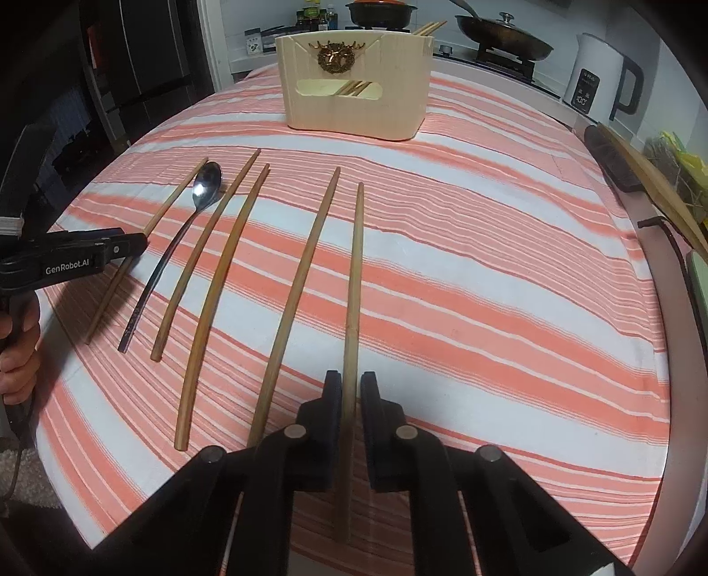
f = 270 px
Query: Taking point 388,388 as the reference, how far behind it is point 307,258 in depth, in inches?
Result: About 1.5 inches.
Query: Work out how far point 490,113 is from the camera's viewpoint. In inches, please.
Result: Roughly 13.0 inches from the viewpoint.
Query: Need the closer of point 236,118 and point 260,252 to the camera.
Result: Point 260,252 is in front.
